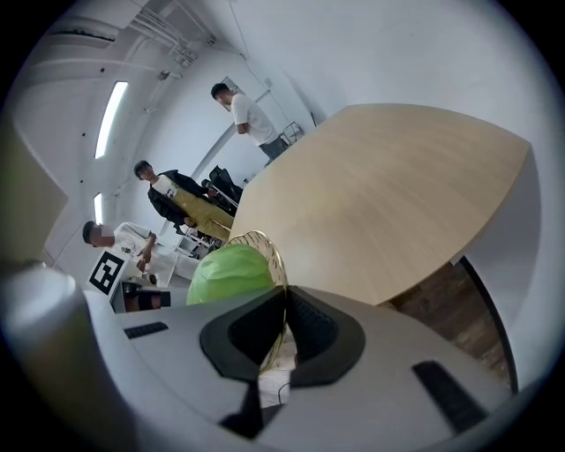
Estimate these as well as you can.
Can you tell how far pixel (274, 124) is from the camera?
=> 236 centimeters
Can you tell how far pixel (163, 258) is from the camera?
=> 87 centimeters
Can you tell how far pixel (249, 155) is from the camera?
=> 279 centimeters
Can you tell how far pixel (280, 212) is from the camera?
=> 47 centimeters
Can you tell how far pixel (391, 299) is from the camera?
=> 14 centimeters
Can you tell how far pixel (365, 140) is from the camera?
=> 37 centimeters
